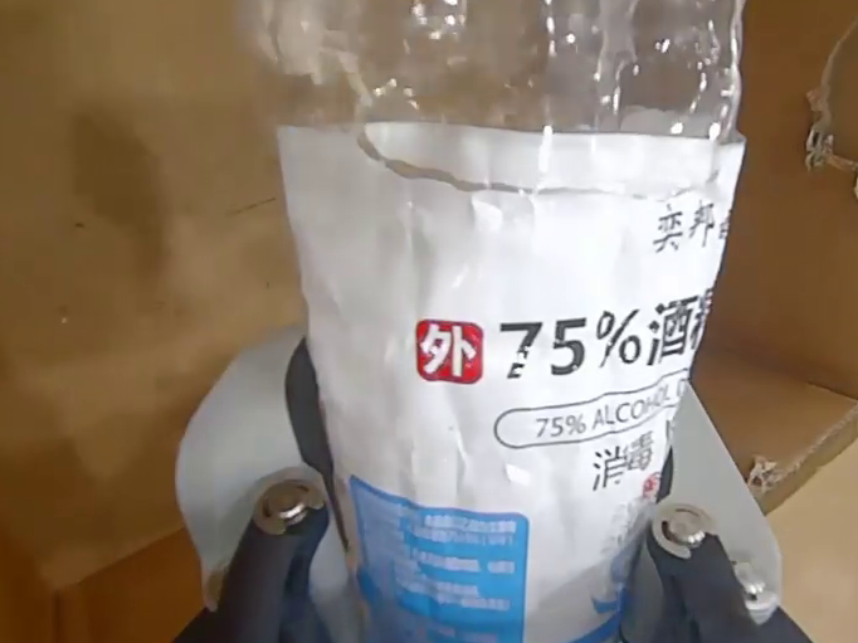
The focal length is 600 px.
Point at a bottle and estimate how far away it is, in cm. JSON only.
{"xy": [517, 239], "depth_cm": 6.5}
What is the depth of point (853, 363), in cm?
23.2
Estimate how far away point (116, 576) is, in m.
0.225
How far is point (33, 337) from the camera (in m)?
0.199
